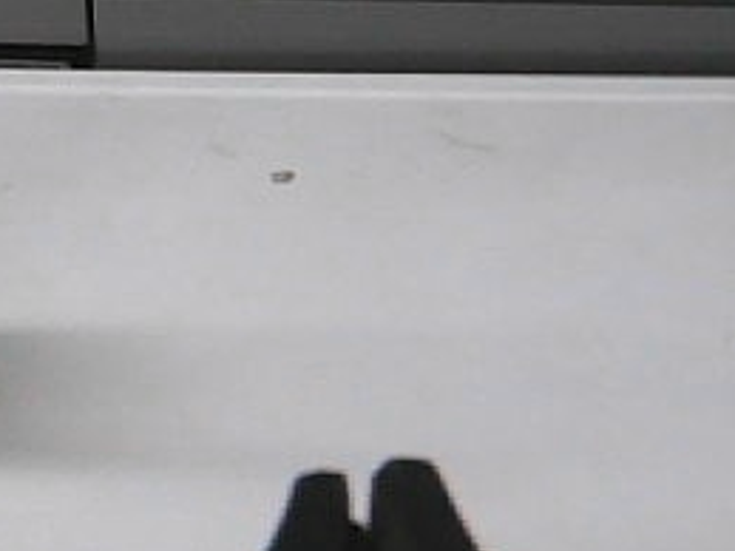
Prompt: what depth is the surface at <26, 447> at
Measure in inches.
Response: 15.2

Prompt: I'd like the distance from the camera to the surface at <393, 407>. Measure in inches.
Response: 16.0

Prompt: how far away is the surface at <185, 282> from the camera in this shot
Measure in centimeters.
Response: 45.7

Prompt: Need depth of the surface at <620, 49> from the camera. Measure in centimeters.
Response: 60.1

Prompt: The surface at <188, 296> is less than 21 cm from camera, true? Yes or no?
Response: no

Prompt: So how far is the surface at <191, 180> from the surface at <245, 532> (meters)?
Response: 0.187

